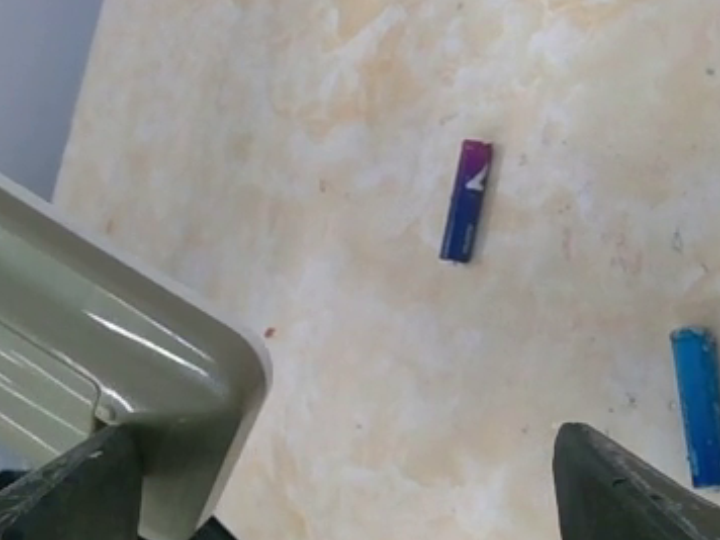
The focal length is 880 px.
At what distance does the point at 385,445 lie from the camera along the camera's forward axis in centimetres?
32.7

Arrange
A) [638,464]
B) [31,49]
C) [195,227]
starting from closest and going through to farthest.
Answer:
1. [638,464]
2. [195,227]
3. [31,49]

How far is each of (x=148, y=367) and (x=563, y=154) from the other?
0.599 ft

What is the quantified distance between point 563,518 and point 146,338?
0.244 ft

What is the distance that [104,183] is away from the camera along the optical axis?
0.59 metres

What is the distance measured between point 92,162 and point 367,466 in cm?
36.9

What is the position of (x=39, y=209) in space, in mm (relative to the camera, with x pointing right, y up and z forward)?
(-56, 10, 154)

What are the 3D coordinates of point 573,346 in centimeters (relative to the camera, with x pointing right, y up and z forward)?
(6.6, -2.4, 26.9)

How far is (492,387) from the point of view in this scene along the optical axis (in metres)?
0.29

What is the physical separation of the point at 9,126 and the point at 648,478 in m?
0.66

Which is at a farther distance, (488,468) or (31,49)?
(31,49)

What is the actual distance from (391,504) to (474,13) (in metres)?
0.19

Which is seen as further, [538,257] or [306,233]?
[306,233]

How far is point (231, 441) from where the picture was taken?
146mm

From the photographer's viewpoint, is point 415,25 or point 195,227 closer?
point 415,25

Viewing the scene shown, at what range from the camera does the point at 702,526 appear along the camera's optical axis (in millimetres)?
95

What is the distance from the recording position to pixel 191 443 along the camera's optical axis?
147 millimetres

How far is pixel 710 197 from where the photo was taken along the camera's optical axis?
0.797 ft

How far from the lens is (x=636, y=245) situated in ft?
0.85

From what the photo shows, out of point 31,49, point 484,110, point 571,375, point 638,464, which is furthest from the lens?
point 31,49

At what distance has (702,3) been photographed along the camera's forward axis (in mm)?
258

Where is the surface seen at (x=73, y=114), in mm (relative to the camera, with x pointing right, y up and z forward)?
(-228, 123, 708)
